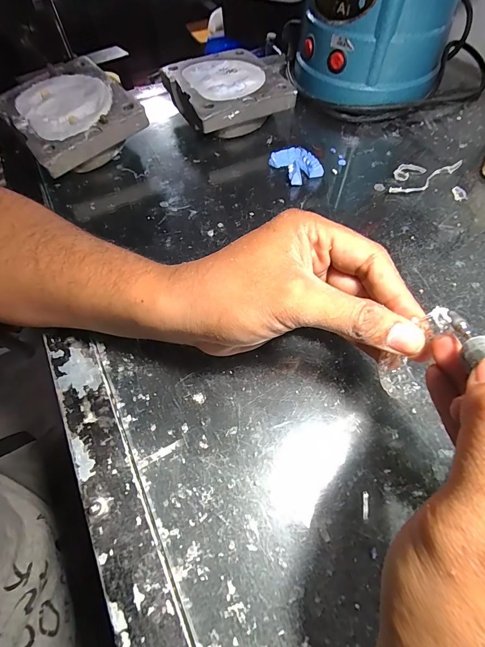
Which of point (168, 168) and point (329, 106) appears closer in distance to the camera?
point (168, 168)

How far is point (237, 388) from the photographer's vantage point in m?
0.223

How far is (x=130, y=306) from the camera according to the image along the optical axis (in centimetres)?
18.3

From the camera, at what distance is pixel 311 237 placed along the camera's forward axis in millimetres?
174

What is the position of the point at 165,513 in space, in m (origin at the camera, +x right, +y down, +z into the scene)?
(-0.044, 0.109, 0.187)

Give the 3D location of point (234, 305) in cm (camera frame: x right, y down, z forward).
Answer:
(-0.4, -0.9, 16.2)

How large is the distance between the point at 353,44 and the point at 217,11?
572 millimetres

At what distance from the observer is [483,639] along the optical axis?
0.265 ft

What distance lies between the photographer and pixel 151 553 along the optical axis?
177 millimetres

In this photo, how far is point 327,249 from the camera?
0.175m

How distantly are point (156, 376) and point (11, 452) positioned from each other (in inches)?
14.88

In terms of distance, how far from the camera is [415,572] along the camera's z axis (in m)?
0.094

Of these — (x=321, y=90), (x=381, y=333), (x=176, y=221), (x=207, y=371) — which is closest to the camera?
(x=381, y=333)

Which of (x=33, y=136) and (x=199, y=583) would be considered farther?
(x=33, y=136)

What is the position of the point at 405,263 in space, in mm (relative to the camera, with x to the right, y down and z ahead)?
(138, -51, 277)

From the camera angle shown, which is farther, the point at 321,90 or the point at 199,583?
the point at 321,90

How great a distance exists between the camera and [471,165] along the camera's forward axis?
13.52 inches

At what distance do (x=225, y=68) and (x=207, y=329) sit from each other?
0.362m

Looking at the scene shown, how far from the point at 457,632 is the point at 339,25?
46.7 cm

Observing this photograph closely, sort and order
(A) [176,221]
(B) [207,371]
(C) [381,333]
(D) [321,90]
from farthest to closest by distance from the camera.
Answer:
(D) [321,90] → (A) [176,221] → (B) [207,371] → (C) [381,333]

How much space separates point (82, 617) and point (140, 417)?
283 mm

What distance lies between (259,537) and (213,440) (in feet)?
0.190

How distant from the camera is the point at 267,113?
362 mm
